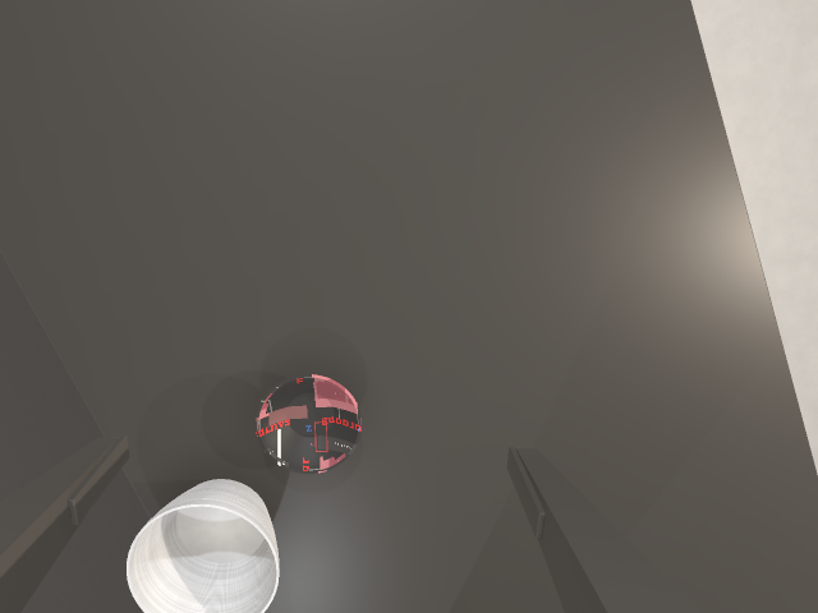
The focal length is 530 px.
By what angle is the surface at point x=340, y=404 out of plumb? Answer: 48 deg
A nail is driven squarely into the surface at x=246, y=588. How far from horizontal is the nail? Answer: 15 deg
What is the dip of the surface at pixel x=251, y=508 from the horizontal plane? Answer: 78 deg
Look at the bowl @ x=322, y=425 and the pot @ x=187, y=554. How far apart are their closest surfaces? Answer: 3.8 cm
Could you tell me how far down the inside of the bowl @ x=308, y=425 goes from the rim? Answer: 2.2 cm
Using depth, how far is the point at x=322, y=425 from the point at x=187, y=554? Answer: 18.5 cm
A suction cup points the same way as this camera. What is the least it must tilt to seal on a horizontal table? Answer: 13 deg
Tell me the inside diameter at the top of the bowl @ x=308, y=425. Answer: 8.8 cm
